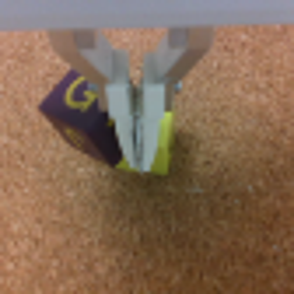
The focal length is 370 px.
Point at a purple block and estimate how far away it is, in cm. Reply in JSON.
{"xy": [71, 110], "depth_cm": 17.8}
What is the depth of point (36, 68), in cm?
27.6
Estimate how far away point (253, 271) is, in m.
0.193
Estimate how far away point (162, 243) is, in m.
0.204
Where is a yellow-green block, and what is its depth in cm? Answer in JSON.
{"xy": [162, 159], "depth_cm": 21.2}
